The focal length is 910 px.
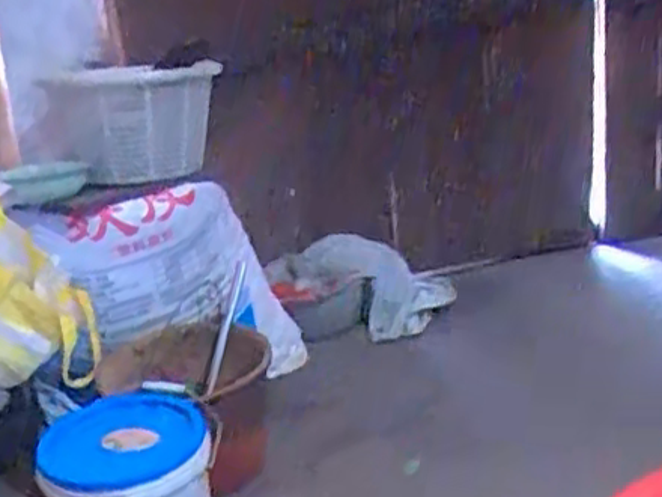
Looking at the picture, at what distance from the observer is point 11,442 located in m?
1.36

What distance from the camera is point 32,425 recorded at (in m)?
1.35

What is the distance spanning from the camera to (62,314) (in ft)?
4.40

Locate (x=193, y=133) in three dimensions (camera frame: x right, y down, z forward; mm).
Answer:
(-226, -189, 1481)

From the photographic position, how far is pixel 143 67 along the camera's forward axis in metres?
1.57

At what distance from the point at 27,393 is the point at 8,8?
852 mm

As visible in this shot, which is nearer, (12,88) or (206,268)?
(206,268)

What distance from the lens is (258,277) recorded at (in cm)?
170.2

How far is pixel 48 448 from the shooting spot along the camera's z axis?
1.22m

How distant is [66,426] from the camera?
1.26m

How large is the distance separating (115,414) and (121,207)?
403 millimetres

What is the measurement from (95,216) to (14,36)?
52.8 cm

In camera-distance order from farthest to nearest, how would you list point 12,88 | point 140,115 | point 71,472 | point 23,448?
1. point 12,88
2. point 140,115
3. point 23,448
4. point 71,472

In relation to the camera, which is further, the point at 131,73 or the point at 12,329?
the point at 131,73

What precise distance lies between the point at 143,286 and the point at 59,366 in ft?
1.00

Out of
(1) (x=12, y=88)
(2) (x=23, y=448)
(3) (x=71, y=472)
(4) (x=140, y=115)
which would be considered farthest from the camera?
(1) (x=12, y=88)

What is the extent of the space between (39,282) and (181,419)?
12.08 inches

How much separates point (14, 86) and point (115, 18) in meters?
0.29

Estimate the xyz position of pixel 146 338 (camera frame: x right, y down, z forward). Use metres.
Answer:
(-0.333, 0.162, 1.628)

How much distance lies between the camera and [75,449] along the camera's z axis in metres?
1.22

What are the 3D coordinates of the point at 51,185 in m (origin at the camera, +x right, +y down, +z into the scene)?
(-0.497, -0.111, 1.589)

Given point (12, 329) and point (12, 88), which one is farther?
point (12, 88)

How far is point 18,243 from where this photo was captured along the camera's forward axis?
1327mm
